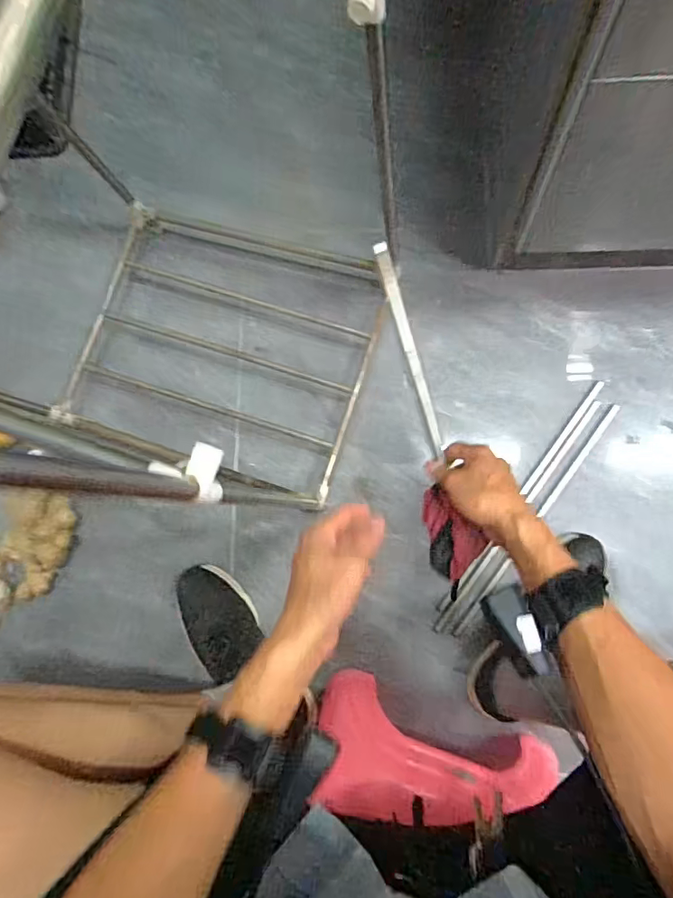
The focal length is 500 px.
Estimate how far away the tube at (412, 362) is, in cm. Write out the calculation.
Endpoints: (377, 242), (442, 454)
Real span: about 22.9 cm
Apparent span = sqrt((442 - 377)^2 + (454 - 242)^2) = 222 px
Depth = focal length * real span / apparent span = 500 * 22.9 / 222 = 51.6 cm
